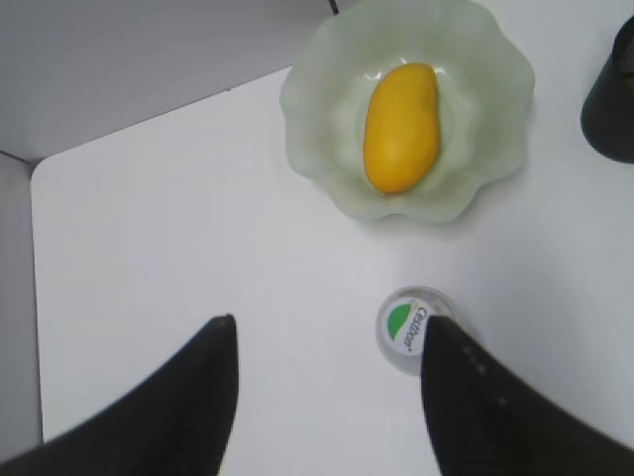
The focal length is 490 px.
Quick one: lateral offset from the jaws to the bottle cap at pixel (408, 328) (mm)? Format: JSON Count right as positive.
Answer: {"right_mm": 46}
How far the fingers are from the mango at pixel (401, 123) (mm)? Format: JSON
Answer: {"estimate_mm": 324}
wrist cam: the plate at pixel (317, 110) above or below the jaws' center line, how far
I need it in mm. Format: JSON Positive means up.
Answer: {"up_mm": 5}
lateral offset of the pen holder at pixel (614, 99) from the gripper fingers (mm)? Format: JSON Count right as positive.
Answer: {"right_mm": 209}
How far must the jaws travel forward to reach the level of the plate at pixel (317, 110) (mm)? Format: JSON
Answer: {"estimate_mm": 368}
